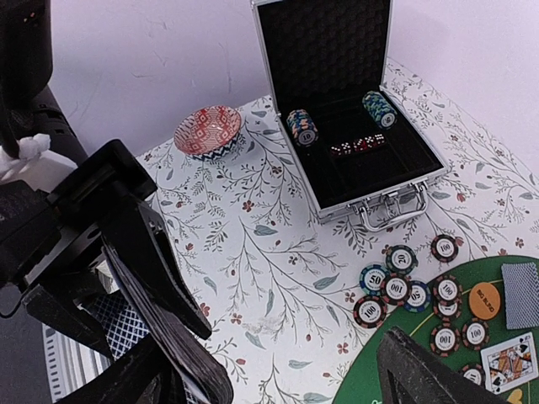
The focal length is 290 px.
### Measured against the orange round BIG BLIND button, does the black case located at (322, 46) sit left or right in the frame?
left

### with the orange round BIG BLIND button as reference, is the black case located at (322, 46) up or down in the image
up

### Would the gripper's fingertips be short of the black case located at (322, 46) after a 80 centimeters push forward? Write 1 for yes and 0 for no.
0

